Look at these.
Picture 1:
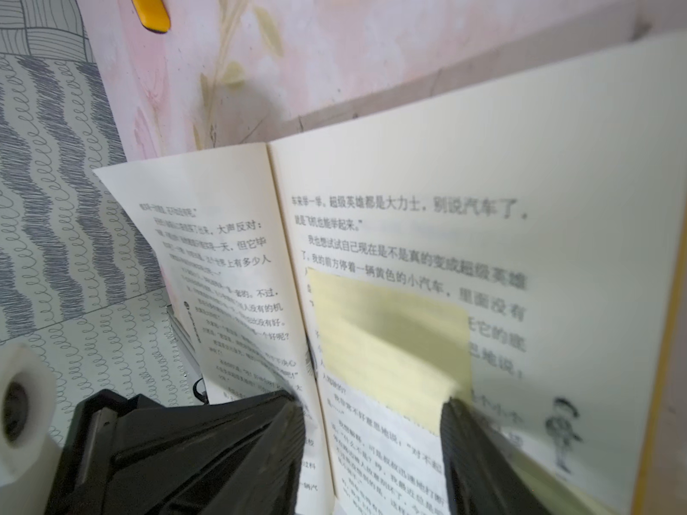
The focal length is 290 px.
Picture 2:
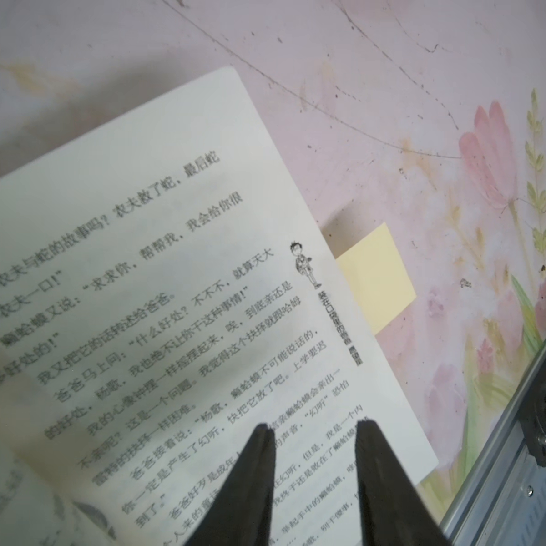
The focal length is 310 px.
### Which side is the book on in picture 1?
Right.

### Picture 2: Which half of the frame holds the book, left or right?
Left.

